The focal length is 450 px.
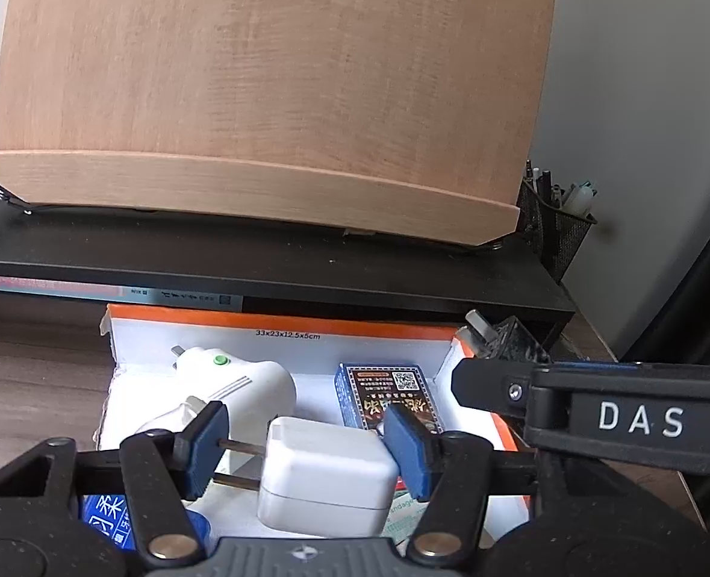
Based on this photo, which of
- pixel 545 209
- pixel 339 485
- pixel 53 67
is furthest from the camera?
pixel 545 209

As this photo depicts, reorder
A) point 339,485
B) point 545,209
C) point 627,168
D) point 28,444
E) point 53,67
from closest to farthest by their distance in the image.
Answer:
point 339,485, point 28,444, point 53,67, point 545,209, point 627,168

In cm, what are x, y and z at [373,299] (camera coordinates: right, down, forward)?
(1.1, 0.6, 26.6)

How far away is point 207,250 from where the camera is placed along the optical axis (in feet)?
0.830

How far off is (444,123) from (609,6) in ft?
1.007

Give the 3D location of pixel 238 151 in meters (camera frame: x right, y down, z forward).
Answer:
(-0.073, -0.088, 0.270)

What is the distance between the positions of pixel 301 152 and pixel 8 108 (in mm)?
206

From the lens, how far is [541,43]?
0.283 metres

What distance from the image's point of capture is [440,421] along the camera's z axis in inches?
10.43

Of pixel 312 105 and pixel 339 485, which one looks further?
pixel 312 105

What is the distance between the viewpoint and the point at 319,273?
0.262 metres

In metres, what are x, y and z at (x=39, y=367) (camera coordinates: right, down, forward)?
(-0.203, 0.050, 0.236)

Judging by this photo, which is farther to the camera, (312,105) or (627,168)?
(627,168)

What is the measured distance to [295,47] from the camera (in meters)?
0.252

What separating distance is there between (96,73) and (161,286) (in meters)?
0.147

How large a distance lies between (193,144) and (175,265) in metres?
0.083

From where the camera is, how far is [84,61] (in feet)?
0.722

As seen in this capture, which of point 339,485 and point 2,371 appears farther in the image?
point 2,371

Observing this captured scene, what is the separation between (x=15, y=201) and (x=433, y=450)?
0.293 meters

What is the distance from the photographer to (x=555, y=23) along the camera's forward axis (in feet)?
1.229

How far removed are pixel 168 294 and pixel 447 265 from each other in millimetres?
184

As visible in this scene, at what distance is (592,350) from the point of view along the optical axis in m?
0.413

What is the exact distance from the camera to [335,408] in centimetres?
27.3
